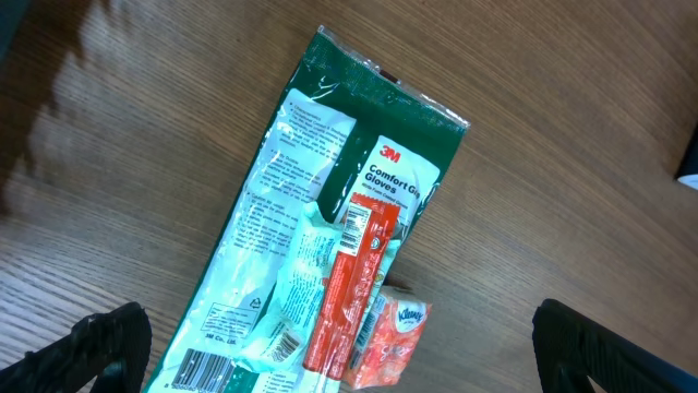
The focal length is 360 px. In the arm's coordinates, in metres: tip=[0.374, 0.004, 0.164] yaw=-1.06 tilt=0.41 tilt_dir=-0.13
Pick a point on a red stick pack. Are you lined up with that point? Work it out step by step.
Red stick pack: at (372, 214)
Where the gripper would land: (290, 217)
Error right in the picture ≈ 0.050 m
Error up in the picture ≈ 0.007 m
Picture right, in the arm's axes = (cos(yaw), sin(yaw)) = (cos(-1.06), sin(-1.06)) = (0.489, -0.872)
Picture up, in the arm's axes = (-sin(yaw), cos(yaw)) = (0.872, 0.489)
Move = error right × picture right + error up × picture up = 0.050 × (0.489, -0.872) + 0.007 × (0.872, 0.489) = (0.031, -0.040) m
Goal = tip + move = (0.374, 0.004) + (0.031, -0.040) = (0.405, -0.036) m
Distance to move = √(0.031² + (-0.040)²) = 0.051 m
Lined up (within 0.02 m)? 0.051 ≥ 0.02, so no
